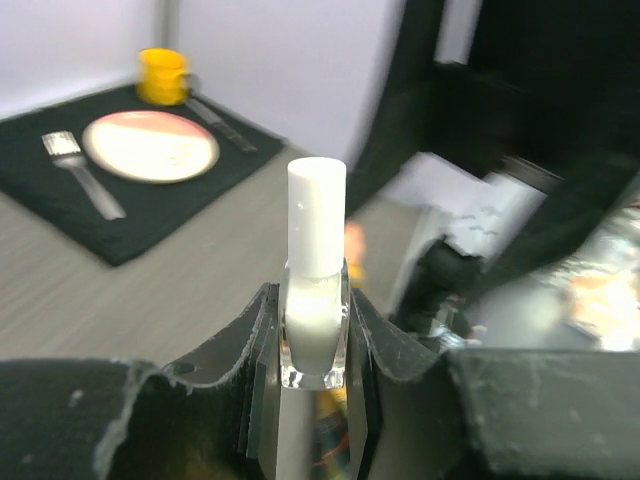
Q: Hey, quick question: would the bottle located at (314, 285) be too wide for the gripper if the fingers open to 0.8cm?
Options: No | Yes
A: Yes
Q: To land on the bottle, should the white cap located at (316, 177) move up or down on screen?
Options: down | up
A: down
Q: Is the 3cm opening of the gripper too small for the white cap located at (316, 177)?
Options: No | Yes
A: No
